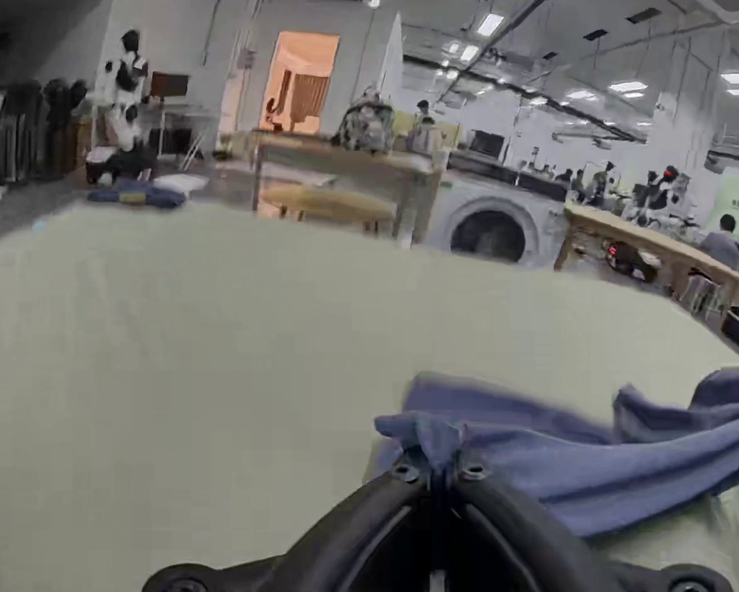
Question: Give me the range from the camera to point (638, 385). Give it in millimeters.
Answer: approx. 508 millimeters

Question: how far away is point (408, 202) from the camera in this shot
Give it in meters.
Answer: approx. 1.693 meters

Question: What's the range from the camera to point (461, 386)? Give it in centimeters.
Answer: approx. 44.3 centimeters

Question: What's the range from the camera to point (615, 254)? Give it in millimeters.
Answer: approx. 3760 millimeters

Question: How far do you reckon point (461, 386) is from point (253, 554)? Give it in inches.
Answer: approx. 12.5 inches

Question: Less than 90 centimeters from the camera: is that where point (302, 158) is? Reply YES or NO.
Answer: NO

